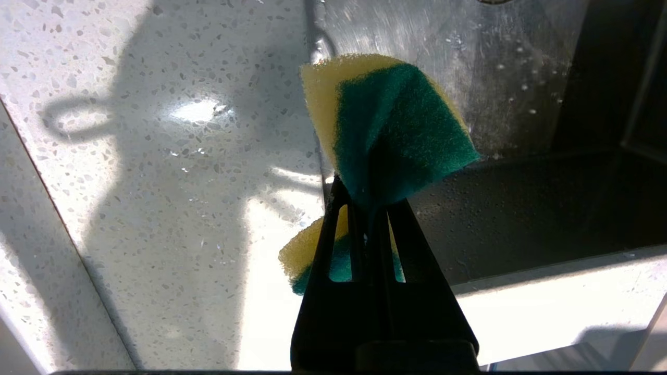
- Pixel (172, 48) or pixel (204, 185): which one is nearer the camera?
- Pixel (172, 48) is closer.
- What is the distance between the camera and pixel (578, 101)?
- Roughly 47.1 cm from the viewpoint.
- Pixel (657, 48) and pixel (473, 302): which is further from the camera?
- The farther one is pixel (657, 48).
